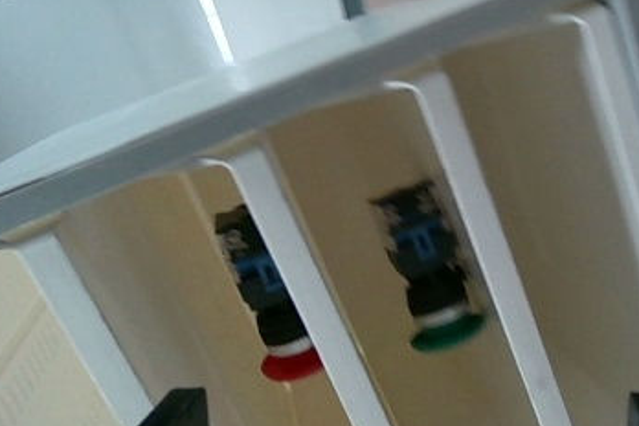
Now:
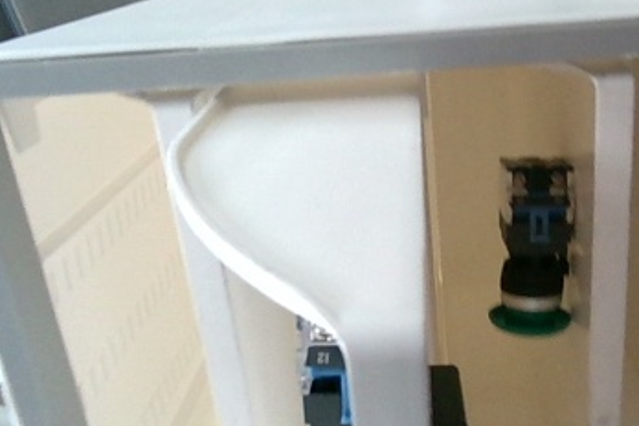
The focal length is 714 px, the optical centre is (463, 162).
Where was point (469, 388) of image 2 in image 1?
[419, 423]
